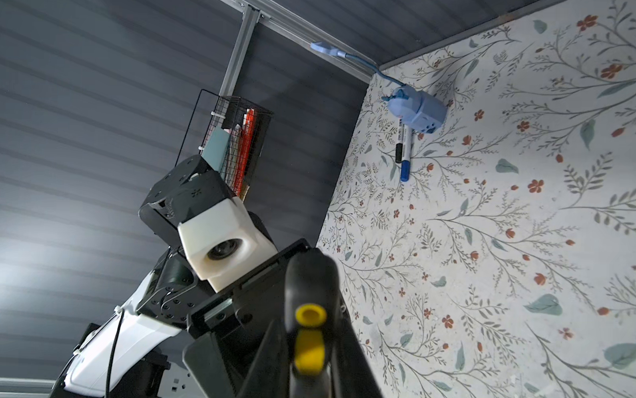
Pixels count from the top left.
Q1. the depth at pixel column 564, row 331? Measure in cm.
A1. 27.9 cm.

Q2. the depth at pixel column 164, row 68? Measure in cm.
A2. 60.8 cm.

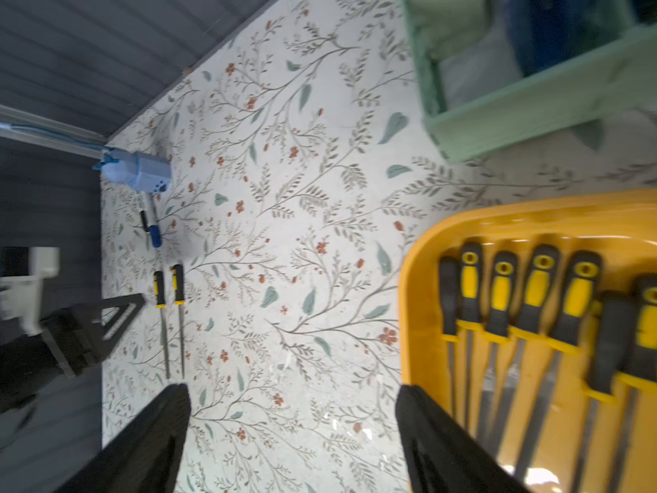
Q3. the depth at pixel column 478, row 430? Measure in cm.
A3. 23.3 cm.

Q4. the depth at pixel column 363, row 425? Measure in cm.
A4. 28.3 cm.

